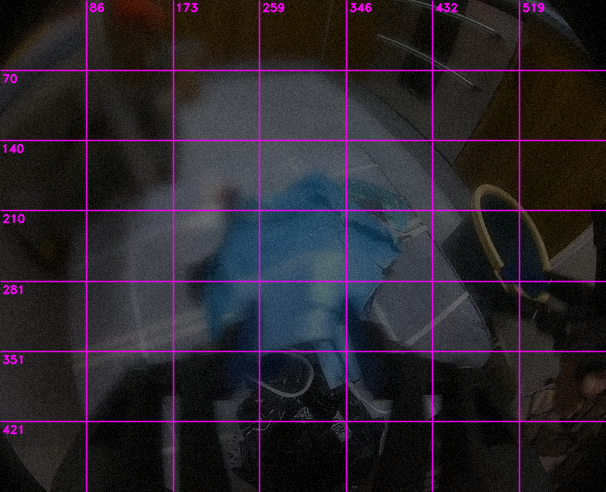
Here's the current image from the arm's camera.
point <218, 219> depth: 0.173 m.
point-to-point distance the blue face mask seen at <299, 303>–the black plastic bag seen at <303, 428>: 0.082 m.
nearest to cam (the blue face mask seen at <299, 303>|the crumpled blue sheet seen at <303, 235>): The blue face mask.
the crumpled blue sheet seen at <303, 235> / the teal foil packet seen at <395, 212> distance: 0.182 m.
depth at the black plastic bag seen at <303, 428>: 0.110 m.
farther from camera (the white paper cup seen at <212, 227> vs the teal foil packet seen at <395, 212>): The teal foil packet.
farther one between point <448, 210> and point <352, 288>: Point <448, 210>.
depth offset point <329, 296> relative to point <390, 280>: -0.144 m.
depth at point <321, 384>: 0.133 m.
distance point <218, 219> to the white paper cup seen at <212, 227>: 0.008 m.
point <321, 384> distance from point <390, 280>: 0.162 m.
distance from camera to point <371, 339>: 0.084 m.
